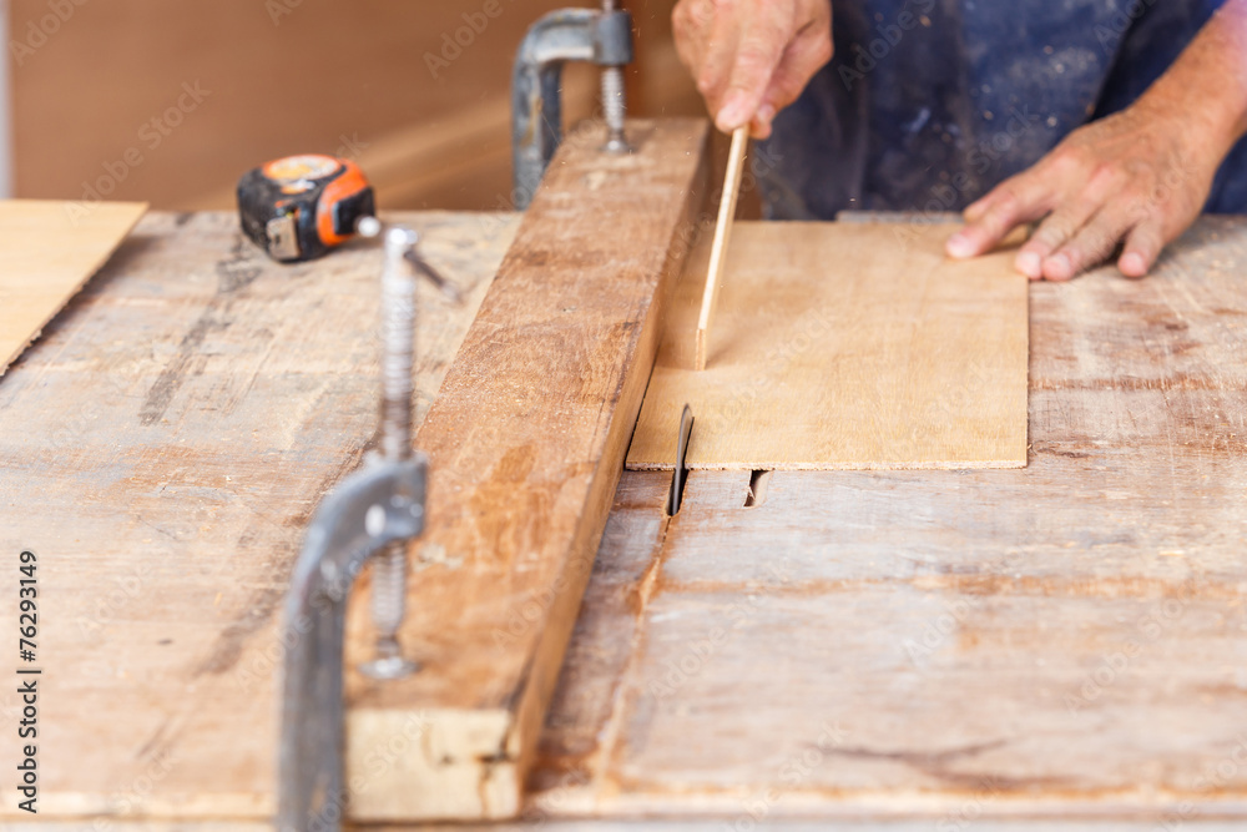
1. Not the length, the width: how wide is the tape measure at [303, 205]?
7.8 cm
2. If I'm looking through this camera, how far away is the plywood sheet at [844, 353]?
101.4 cm
